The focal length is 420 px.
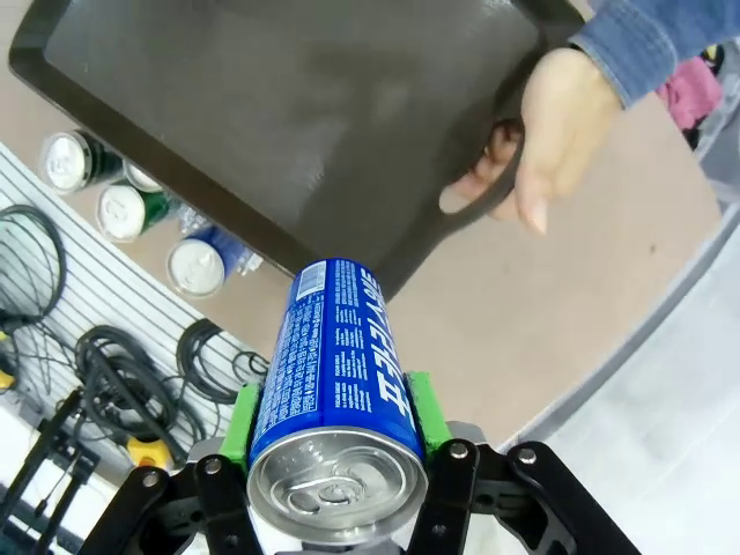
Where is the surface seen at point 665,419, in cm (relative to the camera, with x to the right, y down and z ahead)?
(112.2, 50.2, 127.3)

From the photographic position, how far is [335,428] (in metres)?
0.097

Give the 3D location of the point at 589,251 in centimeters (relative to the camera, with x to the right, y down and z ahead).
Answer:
(27.9, -4.6, 48.9)

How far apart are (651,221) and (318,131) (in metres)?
0.458

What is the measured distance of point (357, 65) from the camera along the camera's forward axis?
0.882 ft

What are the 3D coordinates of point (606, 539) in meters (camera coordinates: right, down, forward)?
(0.049, 0.052, 0.066)

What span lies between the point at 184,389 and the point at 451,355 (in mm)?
483

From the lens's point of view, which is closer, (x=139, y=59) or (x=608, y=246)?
(x=139, y=59)

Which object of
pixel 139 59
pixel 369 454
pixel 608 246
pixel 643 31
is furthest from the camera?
pixel 608 246

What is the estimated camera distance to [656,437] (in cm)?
126.0

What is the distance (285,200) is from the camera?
1.011 feet

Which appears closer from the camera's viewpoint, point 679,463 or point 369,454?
point 369,454

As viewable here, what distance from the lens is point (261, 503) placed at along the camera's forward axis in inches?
3.96

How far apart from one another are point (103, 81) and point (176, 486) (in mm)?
306

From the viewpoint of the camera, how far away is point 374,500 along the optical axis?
105 mm

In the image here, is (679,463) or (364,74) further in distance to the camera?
(679,463)

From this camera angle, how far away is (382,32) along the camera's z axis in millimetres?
260

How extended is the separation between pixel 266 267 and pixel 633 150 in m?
0.476

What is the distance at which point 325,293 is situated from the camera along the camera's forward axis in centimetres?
16.6

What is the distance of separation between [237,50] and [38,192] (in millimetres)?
563

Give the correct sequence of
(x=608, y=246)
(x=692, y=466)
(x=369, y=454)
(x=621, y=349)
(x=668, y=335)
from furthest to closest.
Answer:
(x=621, y=349) > (x=668, y=335) > (x=692, y=466) > (x=608, y=246) > (x=369, y=454)

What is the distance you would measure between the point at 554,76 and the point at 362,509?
9.45 inches

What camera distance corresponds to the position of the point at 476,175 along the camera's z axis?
29.2 cm
